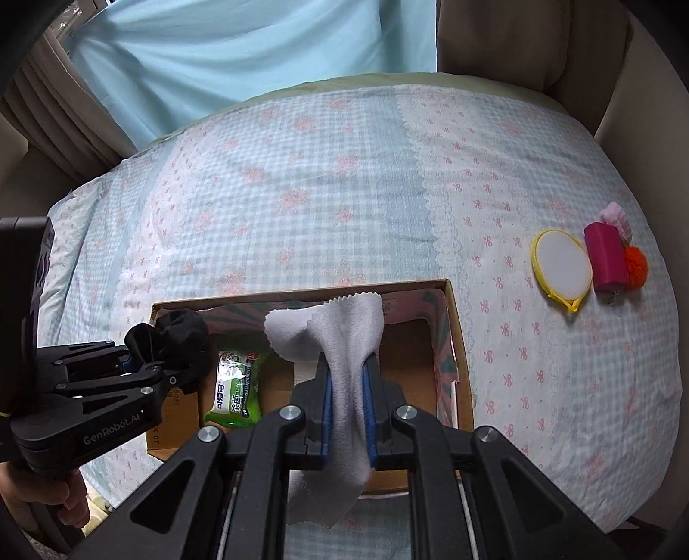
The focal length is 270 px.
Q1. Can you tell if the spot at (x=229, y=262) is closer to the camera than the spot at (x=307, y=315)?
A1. nope

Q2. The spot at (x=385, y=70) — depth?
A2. 65.0 cm

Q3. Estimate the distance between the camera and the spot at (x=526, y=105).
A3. 39.1 cm

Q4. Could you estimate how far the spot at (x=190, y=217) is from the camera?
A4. 42.2 cm

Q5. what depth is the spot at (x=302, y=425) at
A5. 7.2 cm

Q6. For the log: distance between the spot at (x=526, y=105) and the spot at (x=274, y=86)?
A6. 80.5 cm

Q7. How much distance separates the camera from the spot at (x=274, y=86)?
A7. 69.8 cm

